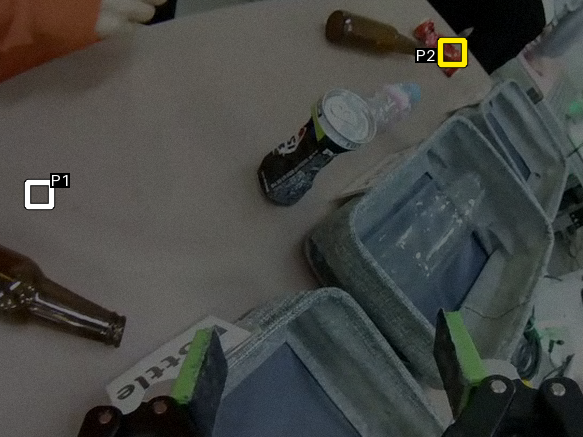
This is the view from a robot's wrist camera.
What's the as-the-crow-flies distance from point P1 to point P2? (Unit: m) 0.714 m
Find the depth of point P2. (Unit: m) 0.664 m
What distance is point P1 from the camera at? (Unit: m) 0.293 m
